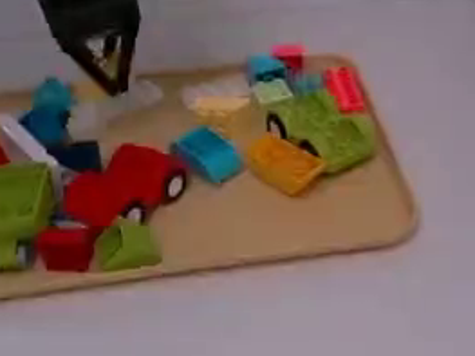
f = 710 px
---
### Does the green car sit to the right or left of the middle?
Right

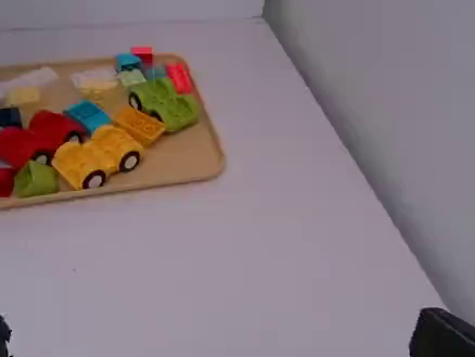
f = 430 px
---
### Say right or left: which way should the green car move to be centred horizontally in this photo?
Right

